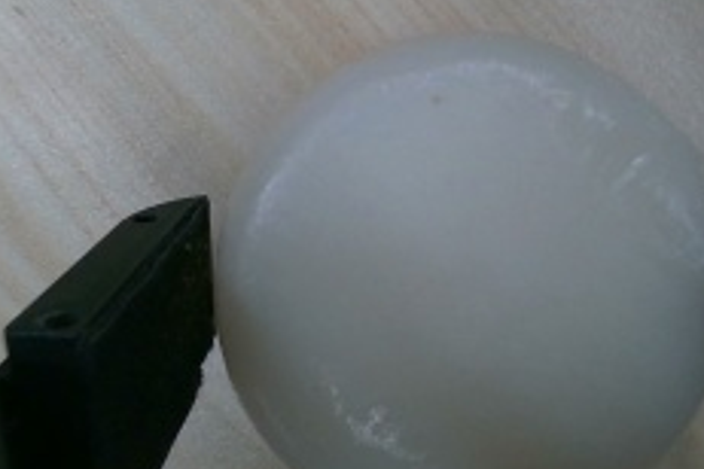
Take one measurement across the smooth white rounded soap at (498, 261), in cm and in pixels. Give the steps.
True size ≈ 5.8 cm
Edge pixels: (294, 467), (653, 107)
Size in the image = √((653 - 294)² + (467 - 107)²) = 508 px
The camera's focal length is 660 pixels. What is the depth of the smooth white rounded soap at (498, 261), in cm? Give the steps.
Distance from the camera = focal length · true size / size in the image = 660 · 5.8 / 508 = 7.5 cm
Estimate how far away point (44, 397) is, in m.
0.062
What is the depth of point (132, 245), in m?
0.078
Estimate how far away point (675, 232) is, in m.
0.074
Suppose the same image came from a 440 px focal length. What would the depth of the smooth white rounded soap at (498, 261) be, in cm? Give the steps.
Distance from the camera = focal length · true size / size in the image = 440 · 5.8 / 508 = 5.0 cm
